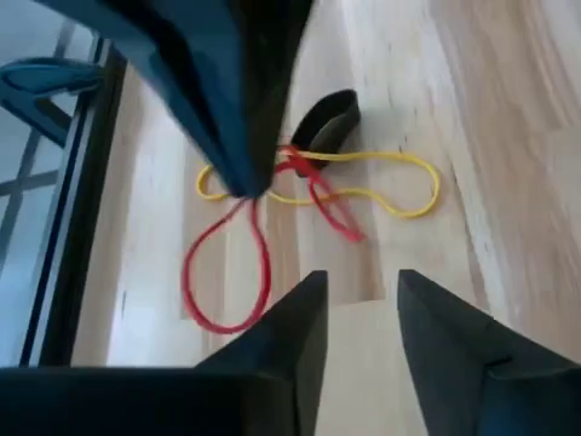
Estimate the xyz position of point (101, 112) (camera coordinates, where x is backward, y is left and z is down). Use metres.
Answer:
(-0.306, 0.139, -0.078)

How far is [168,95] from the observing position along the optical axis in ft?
0.366

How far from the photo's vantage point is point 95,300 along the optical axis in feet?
0.821

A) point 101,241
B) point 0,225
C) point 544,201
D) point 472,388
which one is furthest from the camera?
point 0,225

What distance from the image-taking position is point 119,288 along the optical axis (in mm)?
248

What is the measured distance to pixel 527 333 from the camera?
0.159m

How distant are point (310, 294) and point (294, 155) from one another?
0.479 feet

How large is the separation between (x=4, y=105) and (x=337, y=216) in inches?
11.67

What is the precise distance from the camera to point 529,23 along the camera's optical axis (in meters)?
0.222

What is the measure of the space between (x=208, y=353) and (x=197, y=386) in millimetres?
185

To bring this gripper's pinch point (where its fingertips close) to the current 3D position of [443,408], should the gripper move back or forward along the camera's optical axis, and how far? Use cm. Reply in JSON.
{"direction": "back", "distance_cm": 3.6}

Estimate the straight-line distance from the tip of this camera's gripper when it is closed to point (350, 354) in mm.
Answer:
88

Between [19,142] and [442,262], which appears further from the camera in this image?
[19,142]

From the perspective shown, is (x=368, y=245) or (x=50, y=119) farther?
(x=50, y=119)

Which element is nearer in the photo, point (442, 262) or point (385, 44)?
point (442, 262)

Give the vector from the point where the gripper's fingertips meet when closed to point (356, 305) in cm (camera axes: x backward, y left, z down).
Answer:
(-8.4, -1.1, 2.3)

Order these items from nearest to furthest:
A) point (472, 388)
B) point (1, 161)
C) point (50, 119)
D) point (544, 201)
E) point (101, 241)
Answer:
point (472, 388)
point (544, 201)
point (101, 241)
point (50, 119)
point (1, 161)

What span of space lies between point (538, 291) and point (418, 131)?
10.6cm

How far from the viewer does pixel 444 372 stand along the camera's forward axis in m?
0.071

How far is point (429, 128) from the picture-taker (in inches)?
8.54

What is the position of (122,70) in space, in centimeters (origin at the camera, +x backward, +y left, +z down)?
(-33.6, 13.6, -12.0)

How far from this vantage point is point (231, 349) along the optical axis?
0.065 m

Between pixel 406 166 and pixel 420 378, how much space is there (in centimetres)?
14.9

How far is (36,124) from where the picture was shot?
35.8 cm

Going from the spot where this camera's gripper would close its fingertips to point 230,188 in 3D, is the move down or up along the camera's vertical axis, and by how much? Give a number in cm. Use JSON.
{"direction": "up", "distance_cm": 3.0}

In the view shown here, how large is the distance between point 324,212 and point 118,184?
155 mm

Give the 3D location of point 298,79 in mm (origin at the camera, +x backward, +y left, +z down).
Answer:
(-269, -6, -94)
